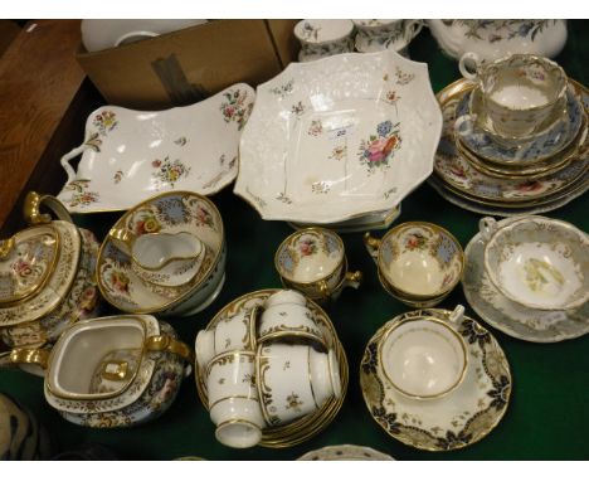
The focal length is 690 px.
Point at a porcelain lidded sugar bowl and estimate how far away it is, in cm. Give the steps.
Pixel: (111, 370)
Edge pixels: (11, 362), (191, 362)
Span in pixels = 191 − 11 = 180 px
Physical span ≈ 17.7 cm
Depth = focal length × physical span / span in pixels = 690 × 17.7 / 180 = 67.8 cm
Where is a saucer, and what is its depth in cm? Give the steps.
Pixel: (448, 409)
Edge pixels: (366, 406), (510, 382)
Span in pixels = √((510 − 366)² + (406 − 382)²) = 146 px
Physical span ≈ 13.8 cm
Depth = focal length × physical span / span in pixels = 690 × 13.8 / 146 = 65.2 cm
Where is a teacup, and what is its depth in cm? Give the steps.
Pixel: (519, 92)
Edge pixels: (459, 69), (563, 108)
Span in pixels = √((563 − 459)² + (108 − 69)²) = 111 px
Physical span ≈ 12.1 cm
Depth = focal length × physical span / span in pixels = 690 × 12.1 / 111 = 75.2 cm
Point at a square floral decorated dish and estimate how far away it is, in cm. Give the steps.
Pixel: (340, 139)
Edge pixels: (234, 189), (433, 96)
Span in pixels = √((433 − 234)² + (189 − 96)²) = 220 px
Physical span ≈ 26.0 cm
Depth = focal length × physical span / span in pixels = 690 × 26.0 / 220 = 81.5 cm
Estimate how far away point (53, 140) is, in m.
0.888
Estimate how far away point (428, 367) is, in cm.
66.5
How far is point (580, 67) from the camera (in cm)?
83.9
